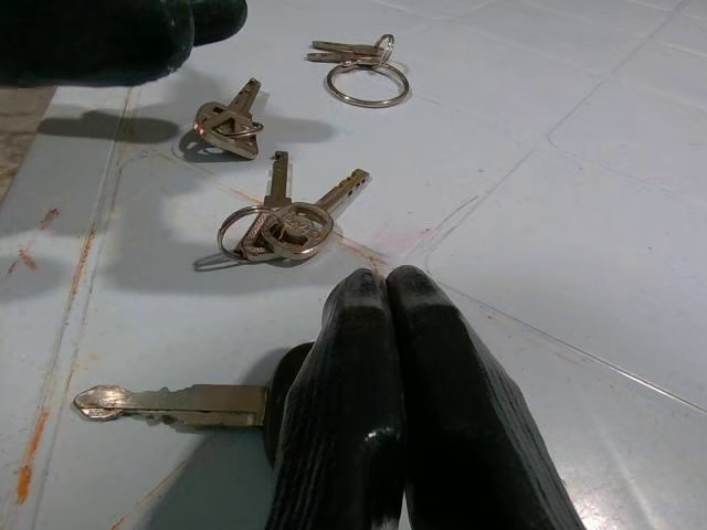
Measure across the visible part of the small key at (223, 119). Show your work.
Physical span ≈ 2.3 cm
Endpoints: (194, 119), (252, 119)
Span in pixels = 252 - 194 = 58 px
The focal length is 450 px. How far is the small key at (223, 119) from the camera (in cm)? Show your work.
Distance = focal length · physical span / span in pixels = 450 · 2.3 / 58 = 17.8 cm
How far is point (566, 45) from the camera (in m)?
0.276
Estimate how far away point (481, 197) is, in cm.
17.7
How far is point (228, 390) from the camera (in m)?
0.115
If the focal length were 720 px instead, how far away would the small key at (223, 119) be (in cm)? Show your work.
Distance = focal length · physical span / span in pixels = 720 · 2.3 / 58 = 28.6 cm
